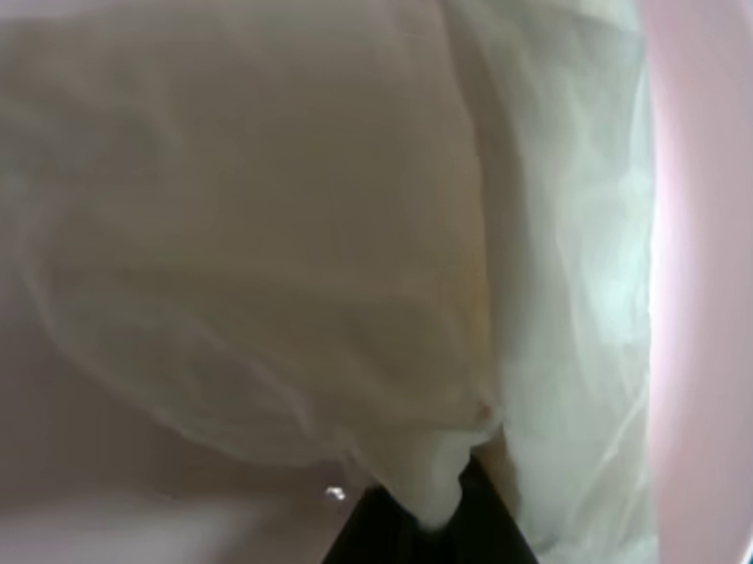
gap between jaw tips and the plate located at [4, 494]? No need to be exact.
~6 centimeters.
